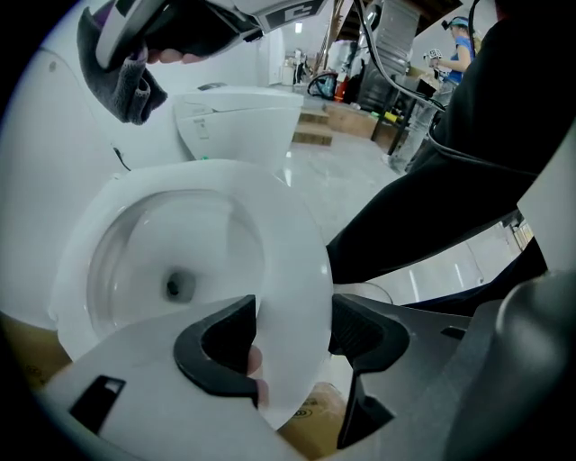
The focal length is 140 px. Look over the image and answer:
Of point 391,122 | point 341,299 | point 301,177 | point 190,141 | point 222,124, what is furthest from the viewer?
point 391,122

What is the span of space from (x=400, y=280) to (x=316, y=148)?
1148mm

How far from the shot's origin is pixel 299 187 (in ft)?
2.556

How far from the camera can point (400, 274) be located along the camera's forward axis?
1.756 ft

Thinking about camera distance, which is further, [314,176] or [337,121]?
[337,121]

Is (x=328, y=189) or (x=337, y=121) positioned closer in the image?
(x=328, y=189)

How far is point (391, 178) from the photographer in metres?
0.971

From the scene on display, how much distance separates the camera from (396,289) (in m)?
0.495

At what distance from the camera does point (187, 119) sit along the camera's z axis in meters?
0.435

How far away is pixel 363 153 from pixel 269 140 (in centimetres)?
103.5

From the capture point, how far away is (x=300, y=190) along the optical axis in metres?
0.767

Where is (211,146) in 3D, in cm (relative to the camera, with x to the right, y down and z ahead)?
(-38.9, -40.5, 55.0)

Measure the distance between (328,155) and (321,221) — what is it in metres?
0.704

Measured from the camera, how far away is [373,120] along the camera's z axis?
4.057ft

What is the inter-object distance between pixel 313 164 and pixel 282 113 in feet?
1.565

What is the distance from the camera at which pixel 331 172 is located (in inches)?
35.40

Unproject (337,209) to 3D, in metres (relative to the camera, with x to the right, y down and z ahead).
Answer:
(0.248, -0.107, 0.717)

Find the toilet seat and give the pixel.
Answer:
(288, 270)
